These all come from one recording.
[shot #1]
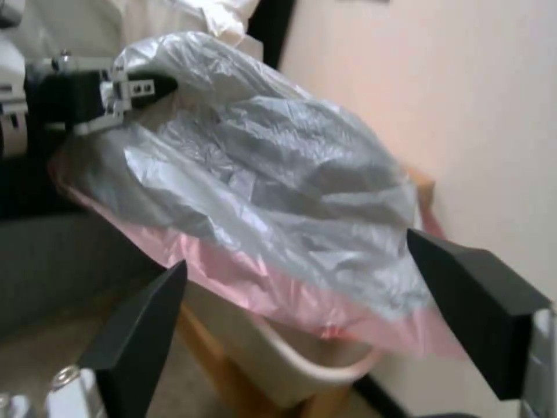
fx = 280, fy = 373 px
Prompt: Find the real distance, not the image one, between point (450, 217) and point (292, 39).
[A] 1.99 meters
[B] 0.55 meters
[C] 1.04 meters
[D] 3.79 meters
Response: [B]

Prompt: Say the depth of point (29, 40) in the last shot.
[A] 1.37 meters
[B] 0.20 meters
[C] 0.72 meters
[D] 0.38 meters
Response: [D]

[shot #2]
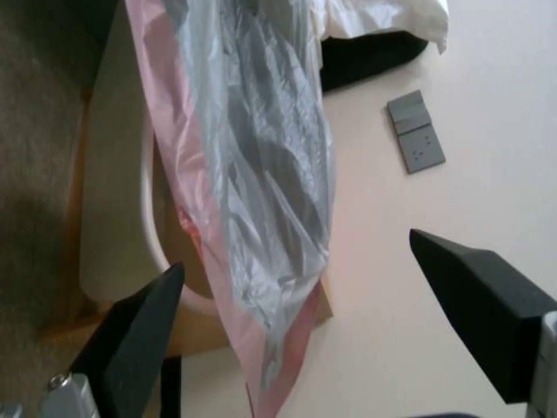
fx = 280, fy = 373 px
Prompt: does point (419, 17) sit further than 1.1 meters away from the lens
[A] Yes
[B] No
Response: [B]

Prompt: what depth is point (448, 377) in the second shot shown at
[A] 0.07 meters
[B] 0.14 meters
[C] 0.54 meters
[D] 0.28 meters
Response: [C]

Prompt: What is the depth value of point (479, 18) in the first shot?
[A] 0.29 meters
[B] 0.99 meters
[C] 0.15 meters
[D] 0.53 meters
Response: [D]

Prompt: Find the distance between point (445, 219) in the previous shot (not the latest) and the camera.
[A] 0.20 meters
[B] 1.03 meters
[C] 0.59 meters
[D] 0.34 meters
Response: [C]

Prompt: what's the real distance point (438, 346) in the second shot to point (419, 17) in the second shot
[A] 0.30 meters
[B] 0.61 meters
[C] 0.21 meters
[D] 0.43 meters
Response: [B]

